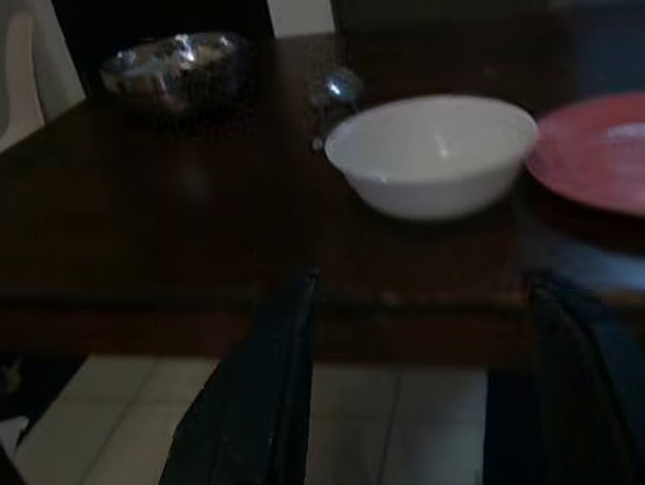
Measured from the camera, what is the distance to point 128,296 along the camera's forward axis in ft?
1.462

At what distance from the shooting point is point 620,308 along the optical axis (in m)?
0.333

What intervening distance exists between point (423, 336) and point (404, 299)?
0.029 m

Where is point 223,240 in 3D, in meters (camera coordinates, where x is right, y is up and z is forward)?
(-0.074, 0.002, 0.475)

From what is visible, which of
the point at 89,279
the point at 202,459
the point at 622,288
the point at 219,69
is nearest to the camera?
the point at 202,459

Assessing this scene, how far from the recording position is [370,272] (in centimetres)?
39.5

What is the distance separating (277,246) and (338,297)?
3.13 inches

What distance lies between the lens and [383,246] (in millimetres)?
419

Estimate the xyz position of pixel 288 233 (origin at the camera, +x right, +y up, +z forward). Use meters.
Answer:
(-0.024, 0.007, 0.460)

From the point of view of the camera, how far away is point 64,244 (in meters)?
0.528

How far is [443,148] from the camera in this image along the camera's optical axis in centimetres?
49.5

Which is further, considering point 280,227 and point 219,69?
point 219,69

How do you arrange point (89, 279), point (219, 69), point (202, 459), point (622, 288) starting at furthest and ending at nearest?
point (219, 69)
point (89, 279)
point (622, 288)
point (202, 459)

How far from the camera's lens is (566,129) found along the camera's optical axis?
1.544 ft

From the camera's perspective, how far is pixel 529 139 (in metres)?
0.423

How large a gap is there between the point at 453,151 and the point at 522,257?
140 mm

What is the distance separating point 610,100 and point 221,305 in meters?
0.349

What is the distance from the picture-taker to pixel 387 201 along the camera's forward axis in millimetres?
431

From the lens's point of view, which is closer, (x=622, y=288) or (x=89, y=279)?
(x=622, y=288)

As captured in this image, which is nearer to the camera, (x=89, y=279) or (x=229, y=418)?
(x=229, y=418)

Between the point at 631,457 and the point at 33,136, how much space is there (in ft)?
2.859

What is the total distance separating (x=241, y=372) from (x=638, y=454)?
0.150ft

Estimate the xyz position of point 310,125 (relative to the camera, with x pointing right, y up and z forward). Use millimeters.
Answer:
(-13, 124, 657)
